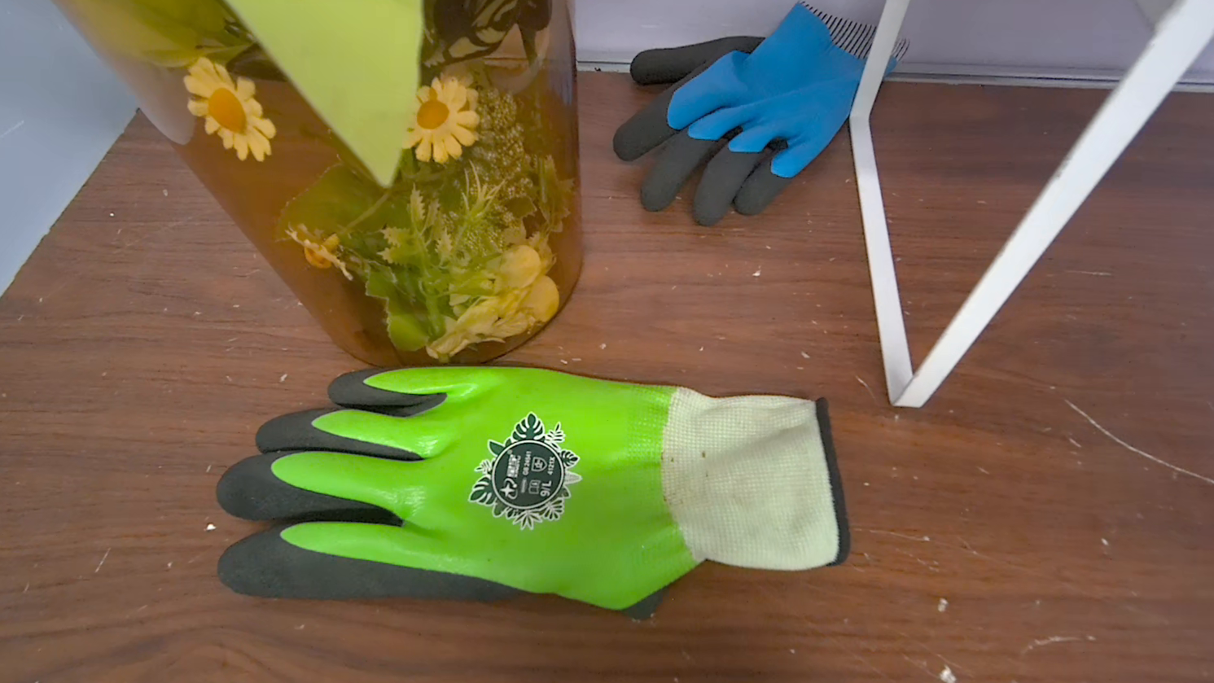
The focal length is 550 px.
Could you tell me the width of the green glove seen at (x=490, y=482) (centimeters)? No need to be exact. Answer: roughly 9 cm
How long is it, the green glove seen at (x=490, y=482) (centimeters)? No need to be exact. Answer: close to 24 cm
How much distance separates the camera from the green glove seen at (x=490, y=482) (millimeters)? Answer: The depth is 215 mm.
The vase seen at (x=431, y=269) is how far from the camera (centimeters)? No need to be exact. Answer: Depth: 21 cm.
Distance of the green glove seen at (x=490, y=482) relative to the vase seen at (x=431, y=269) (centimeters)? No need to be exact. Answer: They're about 8 cm apart.
